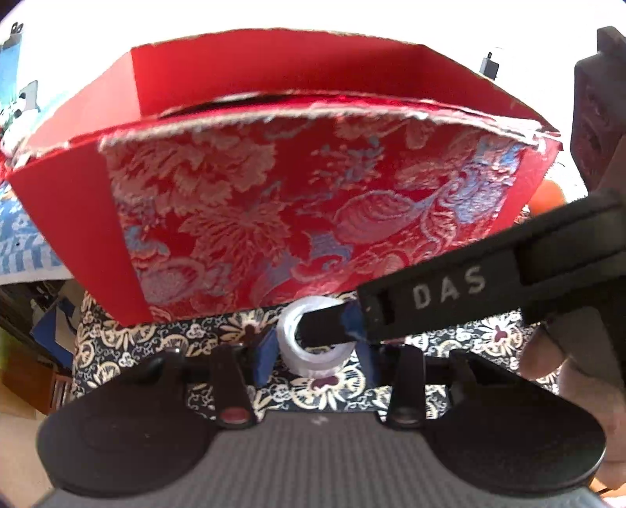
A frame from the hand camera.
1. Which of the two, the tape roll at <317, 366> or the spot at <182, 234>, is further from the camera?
I'd go with the tape roll at <317, 366>.
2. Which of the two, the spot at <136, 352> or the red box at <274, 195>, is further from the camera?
I'd go with the spot at <136, 352>.
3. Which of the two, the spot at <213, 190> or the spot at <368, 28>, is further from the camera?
I'd go with the spot at <368, 28>.
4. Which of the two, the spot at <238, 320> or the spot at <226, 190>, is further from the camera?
I'd go with the spot at <238, 320>.
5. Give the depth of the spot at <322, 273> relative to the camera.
I'd say 6.4 inches.
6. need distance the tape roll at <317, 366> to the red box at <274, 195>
approx 3.4 inches
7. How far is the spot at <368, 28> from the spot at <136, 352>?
They're about 27.3 inches apart.
